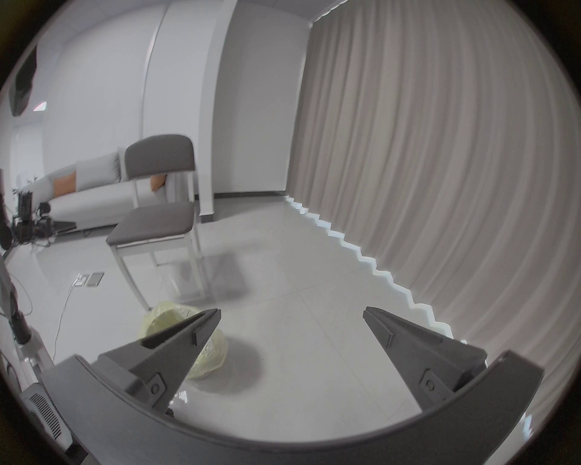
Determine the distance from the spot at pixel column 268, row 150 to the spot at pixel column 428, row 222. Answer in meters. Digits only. 2.04
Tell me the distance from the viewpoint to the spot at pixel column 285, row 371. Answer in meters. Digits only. 0.51
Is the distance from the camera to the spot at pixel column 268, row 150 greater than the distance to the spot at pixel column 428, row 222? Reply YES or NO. YES.
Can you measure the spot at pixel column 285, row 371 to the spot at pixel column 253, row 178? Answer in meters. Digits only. 2.18
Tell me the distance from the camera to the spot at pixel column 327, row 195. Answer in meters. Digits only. 1.62
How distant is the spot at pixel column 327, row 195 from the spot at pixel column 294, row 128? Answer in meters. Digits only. 1.22
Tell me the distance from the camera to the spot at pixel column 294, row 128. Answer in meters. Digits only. 2.01
